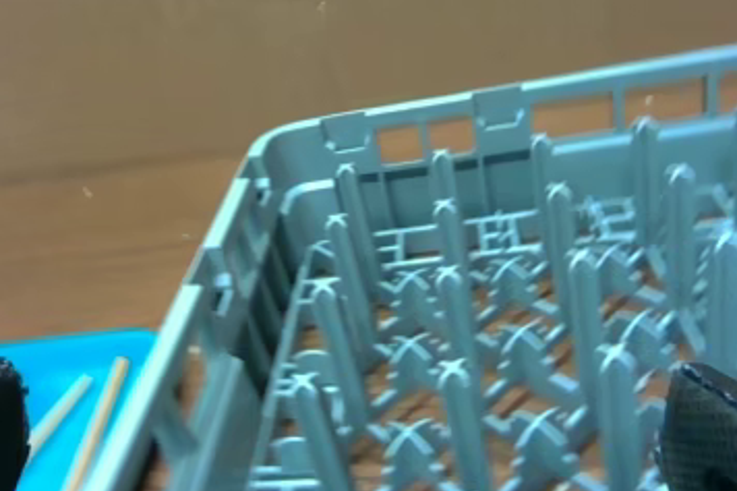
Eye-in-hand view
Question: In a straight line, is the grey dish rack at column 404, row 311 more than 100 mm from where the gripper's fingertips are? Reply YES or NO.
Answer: YES

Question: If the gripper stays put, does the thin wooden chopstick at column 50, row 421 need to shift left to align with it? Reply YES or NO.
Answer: NO

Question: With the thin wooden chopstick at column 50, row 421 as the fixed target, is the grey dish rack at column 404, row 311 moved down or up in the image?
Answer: down

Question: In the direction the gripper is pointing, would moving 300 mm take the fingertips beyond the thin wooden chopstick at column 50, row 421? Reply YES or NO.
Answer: YES

